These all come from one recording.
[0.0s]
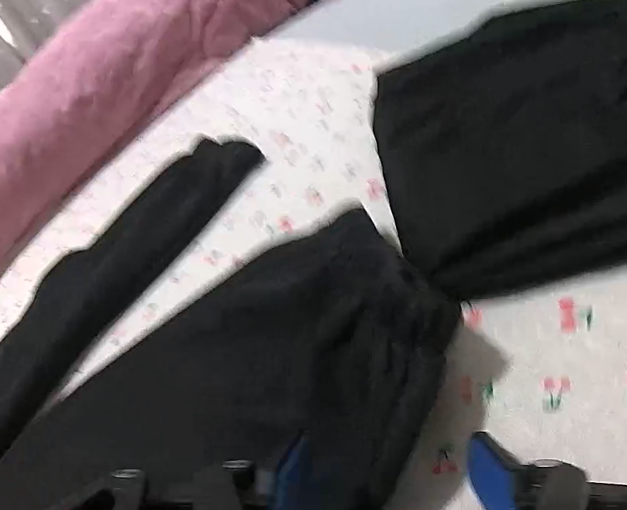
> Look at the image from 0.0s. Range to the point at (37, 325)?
Around 39.3 cm.
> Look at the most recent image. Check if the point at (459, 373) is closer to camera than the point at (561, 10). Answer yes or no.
Yes.
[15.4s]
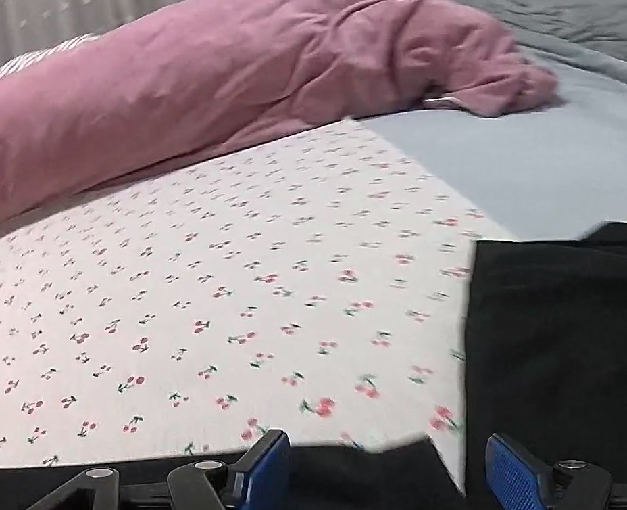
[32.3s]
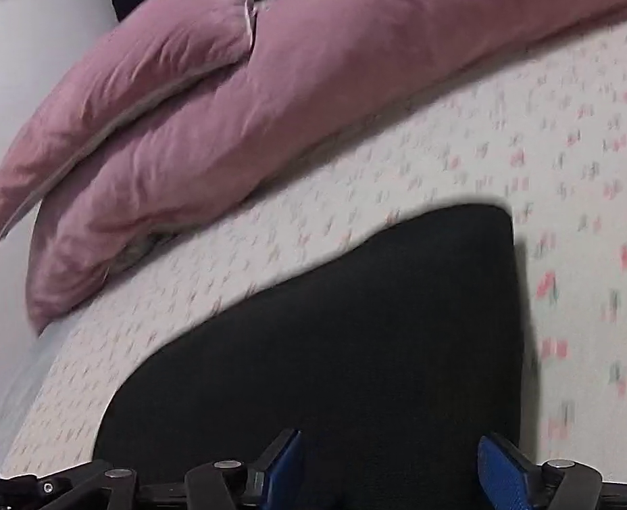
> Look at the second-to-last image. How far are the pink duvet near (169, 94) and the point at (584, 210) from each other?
Around 50.8 cm.
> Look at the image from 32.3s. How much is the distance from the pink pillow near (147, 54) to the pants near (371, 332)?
Around 58.0 cm.
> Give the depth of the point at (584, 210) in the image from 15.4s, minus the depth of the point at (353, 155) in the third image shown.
-17.8 cm.
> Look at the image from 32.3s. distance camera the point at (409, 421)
Around 17.5 cm.
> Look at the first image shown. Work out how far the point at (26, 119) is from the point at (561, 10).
Around 68.9 cm.
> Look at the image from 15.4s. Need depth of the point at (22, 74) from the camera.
Around 59.7 cm.
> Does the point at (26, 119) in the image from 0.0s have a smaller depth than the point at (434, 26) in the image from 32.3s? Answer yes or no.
No.
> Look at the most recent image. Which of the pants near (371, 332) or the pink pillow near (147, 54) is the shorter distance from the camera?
The pants.
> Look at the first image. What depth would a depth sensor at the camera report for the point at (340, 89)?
Around 43.0 cm.
